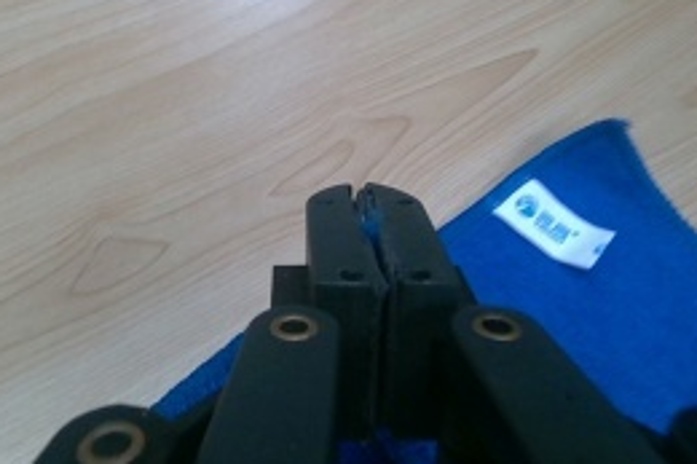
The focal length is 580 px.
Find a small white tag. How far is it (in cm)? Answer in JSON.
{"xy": [566, 237], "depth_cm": 19.2}
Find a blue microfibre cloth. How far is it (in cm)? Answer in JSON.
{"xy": [674, 333], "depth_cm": 18.1}
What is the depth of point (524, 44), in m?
0.244
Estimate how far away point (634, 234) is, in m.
0.197
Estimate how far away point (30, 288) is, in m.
0.168
